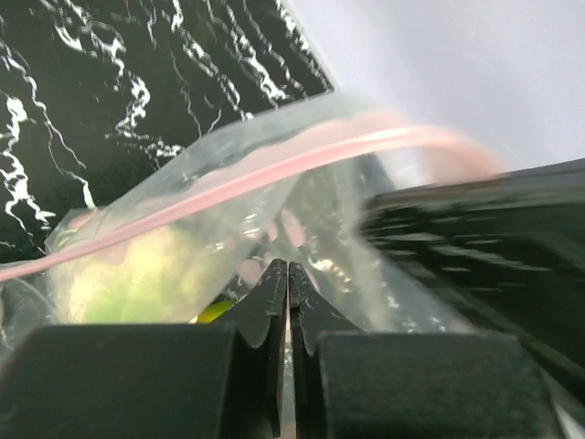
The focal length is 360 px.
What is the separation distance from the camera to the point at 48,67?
0.323m

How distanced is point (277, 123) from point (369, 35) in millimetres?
193

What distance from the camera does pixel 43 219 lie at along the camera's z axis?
0.294m

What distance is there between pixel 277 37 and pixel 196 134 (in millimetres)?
195

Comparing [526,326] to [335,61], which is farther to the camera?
[335,61]

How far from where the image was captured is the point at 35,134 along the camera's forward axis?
30.5 centimetres

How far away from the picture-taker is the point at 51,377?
39mm

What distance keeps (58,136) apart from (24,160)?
3.5cm

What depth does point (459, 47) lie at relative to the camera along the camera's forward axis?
16.70 inches

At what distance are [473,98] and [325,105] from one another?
187 mm

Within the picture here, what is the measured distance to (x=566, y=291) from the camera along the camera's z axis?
0.236ft

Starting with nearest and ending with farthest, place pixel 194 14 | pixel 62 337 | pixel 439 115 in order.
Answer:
pixel 62 337, pixel 194 14, pixel 439 115

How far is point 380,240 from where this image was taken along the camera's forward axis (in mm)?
88

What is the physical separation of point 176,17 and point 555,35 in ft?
1.326

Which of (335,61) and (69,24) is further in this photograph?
(335,61)

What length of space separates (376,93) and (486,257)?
0.501 m

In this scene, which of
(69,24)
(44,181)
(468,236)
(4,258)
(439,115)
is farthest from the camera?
(439,115)

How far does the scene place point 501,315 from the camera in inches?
3.16

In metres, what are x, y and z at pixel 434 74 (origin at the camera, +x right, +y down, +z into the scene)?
(0.183, -0.193, 0.460)

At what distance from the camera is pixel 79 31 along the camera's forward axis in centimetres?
34.3

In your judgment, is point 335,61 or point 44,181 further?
point 335,61

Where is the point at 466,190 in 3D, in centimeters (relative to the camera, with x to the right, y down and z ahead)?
(3.7, -0.7, 7.6)

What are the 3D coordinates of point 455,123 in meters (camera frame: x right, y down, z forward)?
(0.217, -0.132, 0.474)
